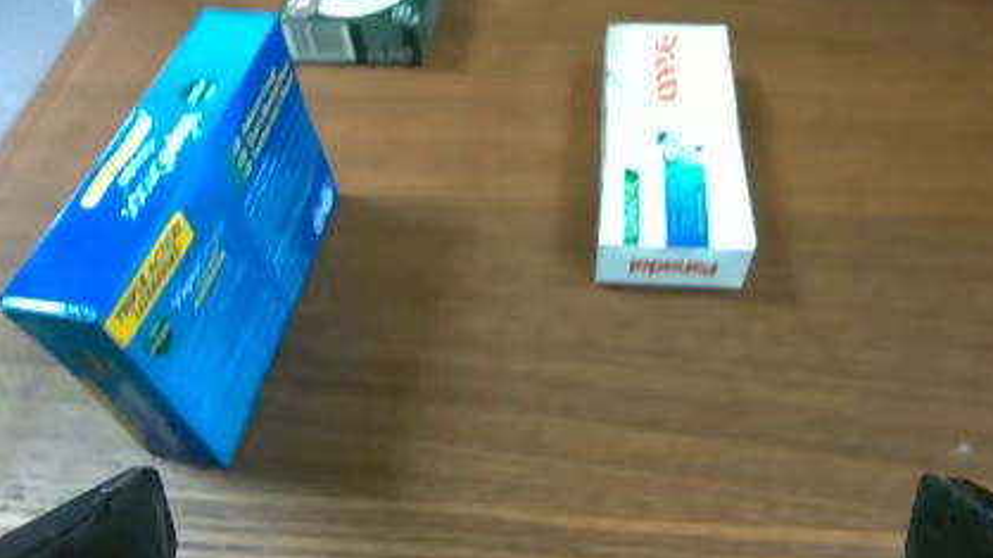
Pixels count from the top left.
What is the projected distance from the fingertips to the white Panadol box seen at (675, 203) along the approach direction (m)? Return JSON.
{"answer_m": 0.166}
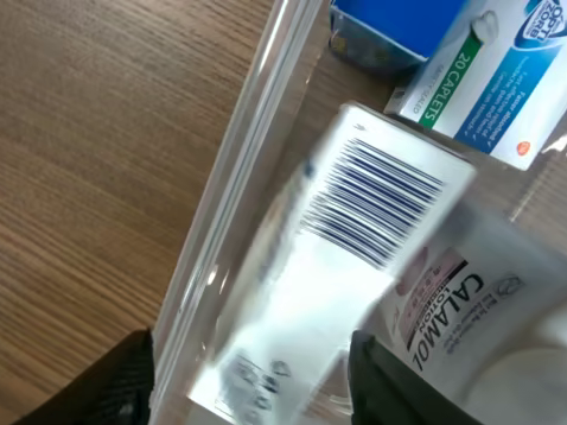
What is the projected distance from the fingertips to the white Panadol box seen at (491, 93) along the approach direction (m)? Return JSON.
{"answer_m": 0.062}
